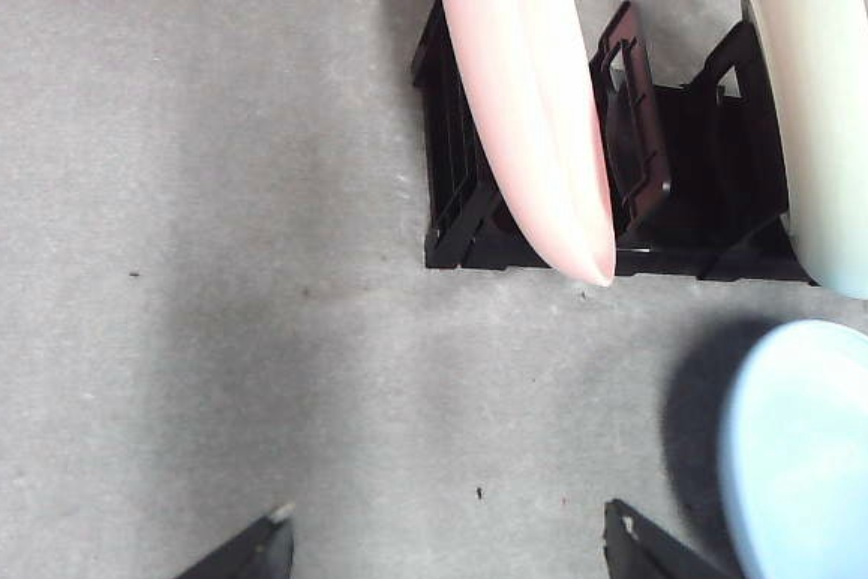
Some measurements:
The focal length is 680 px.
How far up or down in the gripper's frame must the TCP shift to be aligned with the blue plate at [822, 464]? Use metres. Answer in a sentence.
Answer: In gripper coordinates, the vertical correction needed to align with the blue plate at [822, 464] is 0.111m down.
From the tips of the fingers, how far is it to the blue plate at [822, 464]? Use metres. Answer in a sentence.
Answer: The blue plate at [822, 464] is located 0.318m from the end effector's fingertips.
